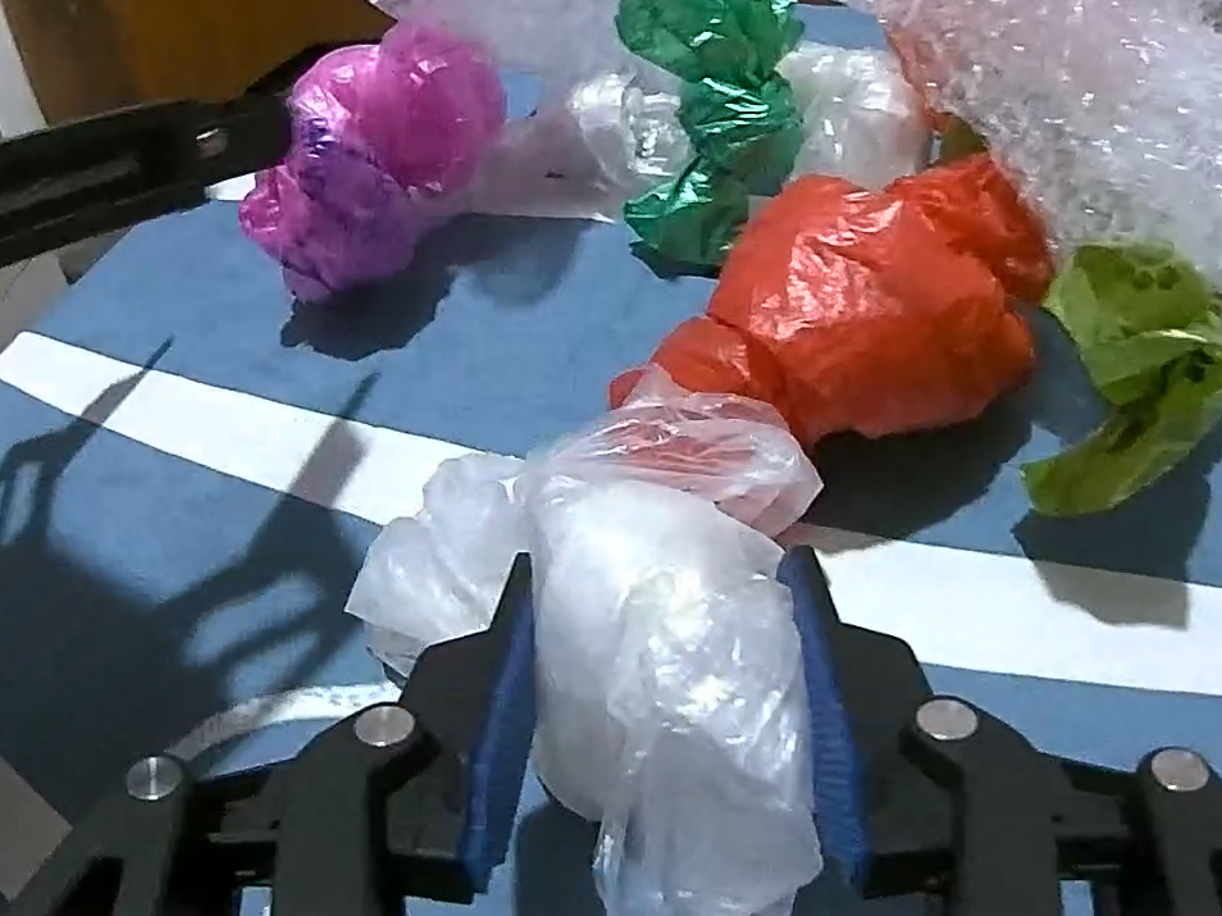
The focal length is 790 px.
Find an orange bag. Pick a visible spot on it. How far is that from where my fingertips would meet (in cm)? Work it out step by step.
Where the fingertips would meet: at (674, 594), depth ~ 12.9 cm
Orange bag: at (862, 313), depth ~ 14.5 cm
Forward = object depth - fingertip depth = 14.5 - 12.9 = 1.6 cm
Right of the fingertips ~ 3.5 cm
Down from the fingertips ~ -4.8 cm
Distance = sqrt(forward**2 + right**2 + down**2) = sqrt(1.6**2 + 3.5**2 + (-4.8)**2) = 6.2 cm
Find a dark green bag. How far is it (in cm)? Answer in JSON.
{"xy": [721, 95], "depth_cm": 22.2}
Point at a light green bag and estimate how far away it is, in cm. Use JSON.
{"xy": [1144, 351], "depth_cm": 12.2}
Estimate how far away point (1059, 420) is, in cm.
18.5
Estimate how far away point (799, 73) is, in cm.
25.6
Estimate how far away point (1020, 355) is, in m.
0.163
